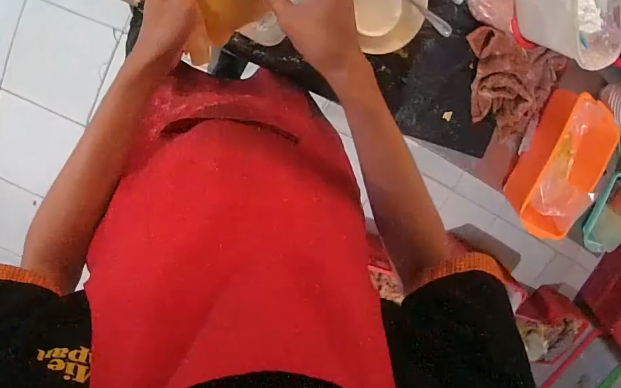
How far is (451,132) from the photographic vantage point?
2.514ft

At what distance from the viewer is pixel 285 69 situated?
637 millimetres

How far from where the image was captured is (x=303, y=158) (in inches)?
17.92

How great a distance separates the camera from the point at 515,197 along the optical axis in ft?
2.69

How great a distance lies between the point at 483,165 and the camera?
0.83 meters

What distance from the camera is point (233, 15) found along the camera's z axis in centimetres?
40.5

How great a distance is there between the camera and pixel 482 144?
79.9cm

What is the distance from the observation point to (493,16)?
0.63m

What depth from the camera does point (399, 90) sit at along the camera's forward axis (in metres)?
0.70
